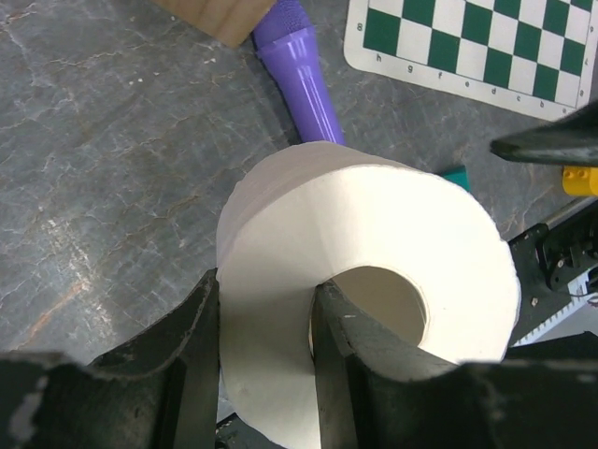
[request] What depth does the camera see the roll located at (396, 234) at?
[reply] ~12 cm
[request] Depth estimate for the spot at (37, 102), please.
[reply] ~28 cm
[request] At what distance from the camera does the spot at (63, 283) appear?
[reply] ~30 cm
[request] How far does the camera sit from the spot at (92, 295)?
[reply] ~30 cm
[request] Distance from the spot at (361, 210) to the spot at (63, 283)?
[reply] ~27 cm
